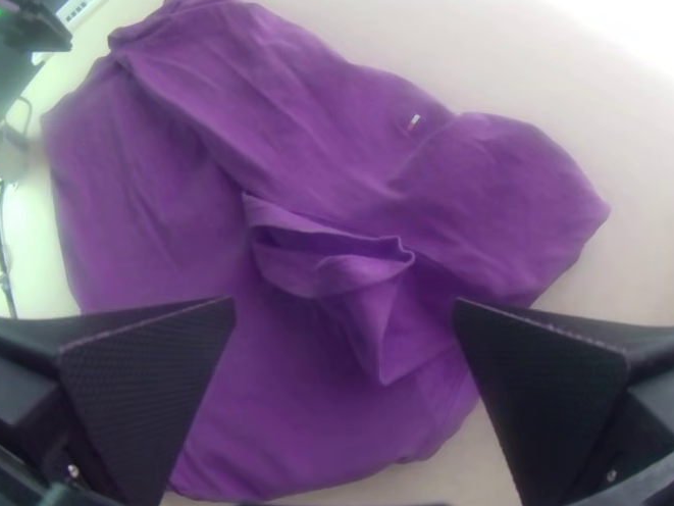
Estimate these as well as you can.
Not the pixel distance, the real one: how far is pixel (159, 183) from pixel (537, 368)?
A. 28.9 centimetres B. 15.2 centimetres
A. 28.9 centimetres
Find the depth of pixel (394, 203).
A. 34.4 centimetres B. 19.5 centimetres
B. 19.5 centimetres
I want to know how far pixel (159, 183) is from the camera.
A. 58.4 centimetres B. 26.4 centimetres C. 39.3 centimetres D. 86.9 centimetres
B. 26.4 centimetres
